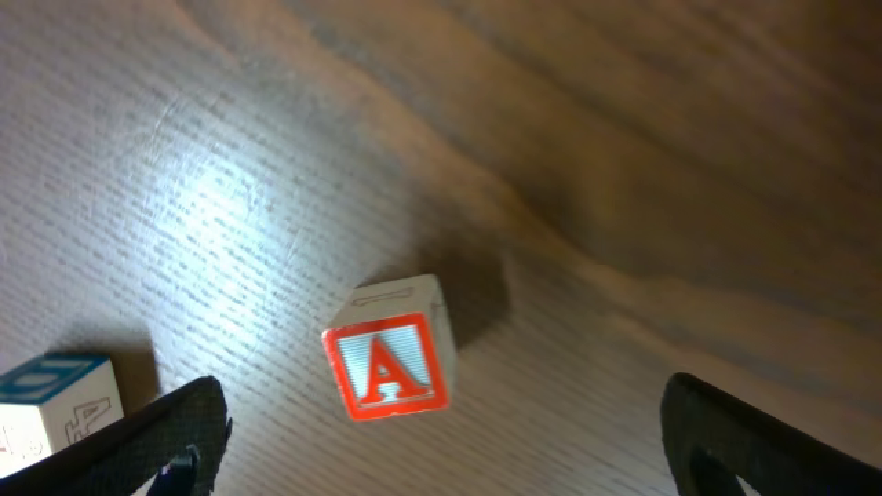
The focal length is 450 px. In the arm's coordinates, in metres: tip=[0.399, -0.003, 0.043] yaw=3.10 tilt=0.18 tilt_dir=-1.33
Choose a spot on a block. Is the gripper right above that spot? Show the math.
Block: pixel (390, 346)
Spot straight below the gripper: (441, 350)
Offset right in the picture ≈ -0.014 m
Offset up in the picture ≈ 0.000 m
Picture right, in the arm's axes = (cos(yaw), sin(yaw)) = (cos(3.10), sin(3.10)) = (-0.999, 0.042)
Picture up, in the arm's axes = (-sin(yaw), cos(yaw)) = (-0.042, -0.999)
Move = offset right × picture right + offset up × picture up = -0.014 × (-0.999, 0.042) + 0.000 × (-0.042, -0.999) = (0.014, -0.001) m
Target = tip + move = (0.399, -0.003) + (0.014, -0.001) = (0.413, -0.004) m
Length of the move = √(0.014² + (-0.001)²) = 0.014 m
Lined up (within 0.02 m)? 0.014 < 0.02, so yes
